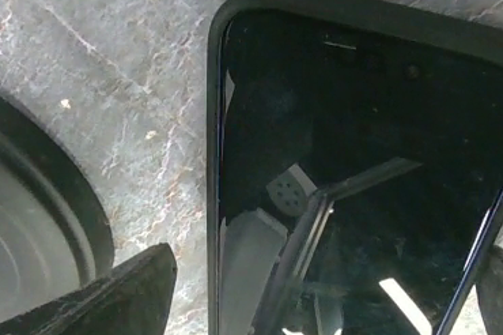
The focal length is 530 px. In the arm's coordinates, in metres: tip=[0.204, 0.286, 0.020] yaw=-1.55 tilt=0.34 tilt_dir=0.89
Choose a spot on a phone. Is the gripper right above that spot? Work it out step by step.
Phone: pixel (378, 127)
Spot straight below the gripper: (325, 253)
Offset right in the image ≈ 0.013 m
Offset up in the image ≈ 0.043 m
Image right, in the arm's axes = (cos(yaw), sin(yaw)) = (cos(-1.55), sin(-1.55)) = (0.021, -1.000)
Image up, in the arm's axes = (-sin(yaw), cos(yaw)) = (1.000, 0.021)
Move = offset right × image right + offset up × image up = 0.013 × (0.021, -1.000) + 0.043 × (1.000, 0.021) = (0.043, -0.012) m
Target = tip + move = (0.204, 0.286) + (0.043, -0.012) = (0.247, 0.274) m
Length of the move = √(0.043² + (-0.012)²) = 0.045 m
Lined up (within 0.02 m)? 0.045 ≥ 0.02, so no
